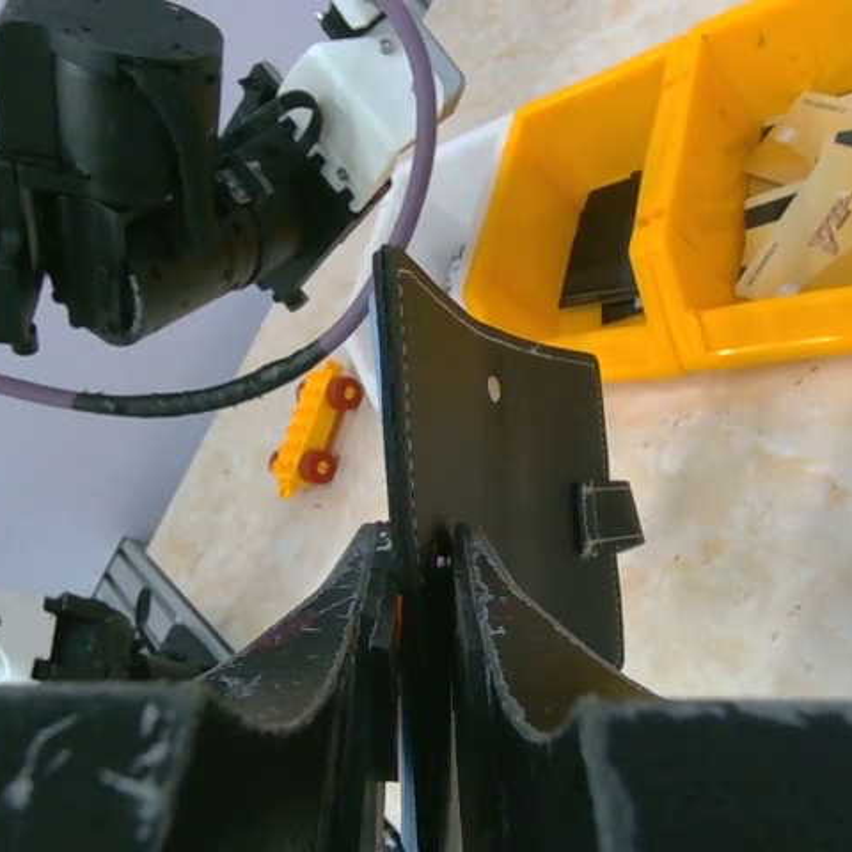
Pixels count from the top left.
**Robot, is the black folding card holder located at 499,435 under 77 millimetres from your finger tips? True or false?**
true

